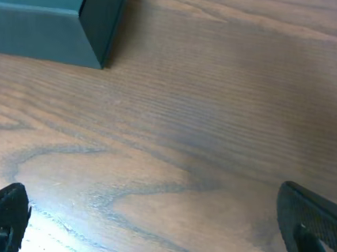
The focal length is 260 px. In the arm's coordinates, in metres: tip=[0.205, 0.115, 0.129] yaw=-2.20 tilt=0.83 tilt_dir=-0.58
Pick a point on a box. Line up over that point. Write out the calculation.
Box: at (16, 27)
Going straight down, the gripper lands at: (156, 211)
Offset right in the picture ~ -0.121 m
Offset up in the picture ~ 0.147 m
Picture right, in the arm's axes = (cos(yaw), sin(yaw)) = (cos(-2.20), sin(-2.20)) = (-0.589, -0.808)
Picture up, in the arm's axes = (-sin(yaw), cos(yaw)) = (0.808, -0.589)
Move = offset right * picture right + offset up * picture up = -0.121 * (-0.589, -0.808) + 0.147 * (0.808, -0.589) = (0.190, 0.011) m
New position = tip + move = (0.205, 0.115) + (0.190, 0.011) = (0.395, 0.126) m
Distance to move = sqrt(0.190**2 + 0.011**2) = 0.190 m
Lined up before the move (within 0.02 m)? 0.190 >= 0.02, so no
